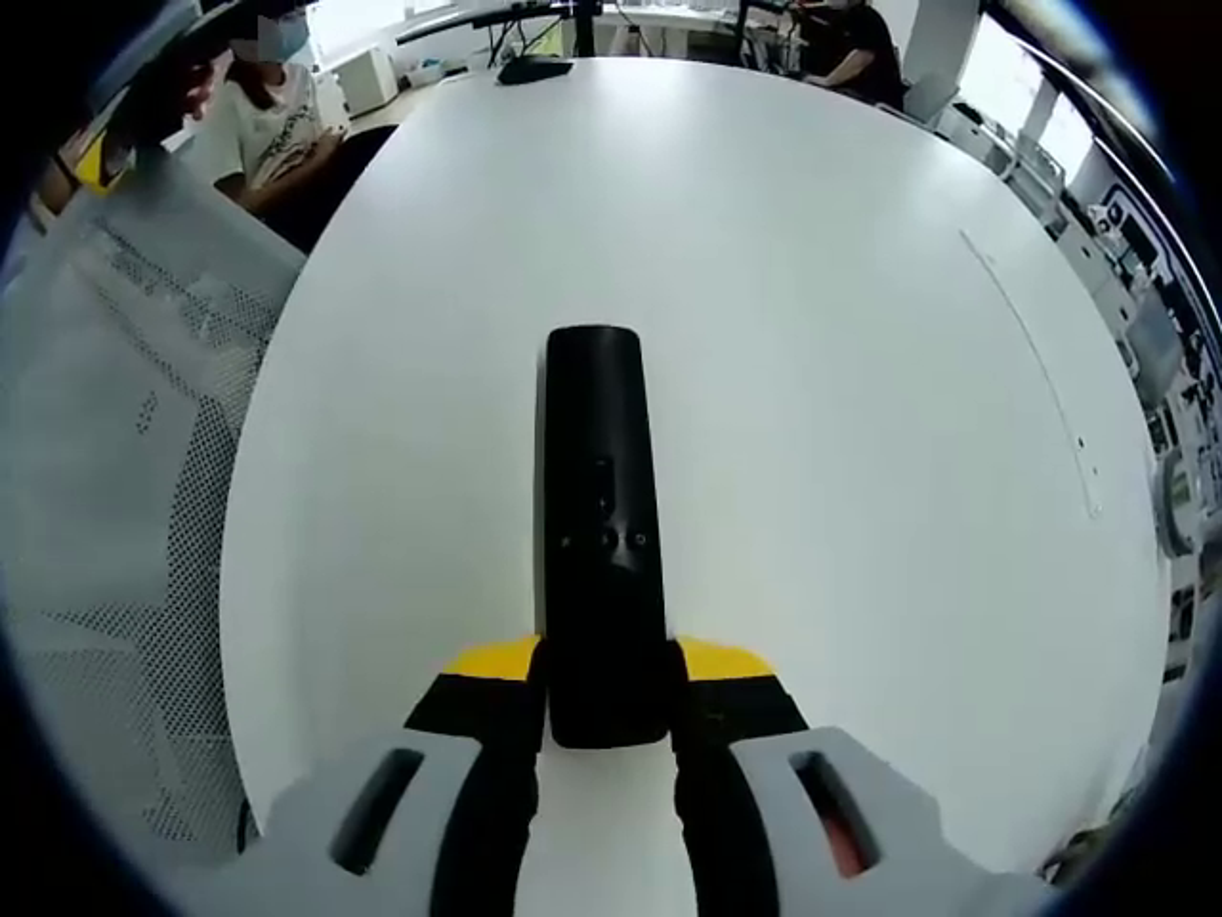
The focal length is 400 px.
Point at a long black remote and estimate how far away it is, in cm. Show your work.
Position in the image: (604, 606)
Opposite edges: (545, 538), (658, 536)
Span in the image = √((658 − 545)² + (538 − 536)²) = 113 px
Actual span ≈ 3.5 cm
Depth = focal length × actual span / span in the image = 400 × 3.5 / 113 = 12.4 cm
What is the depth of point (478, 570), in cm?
13.0
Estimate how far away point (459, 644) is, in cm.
12.0
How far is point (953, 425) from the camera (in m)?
0.15
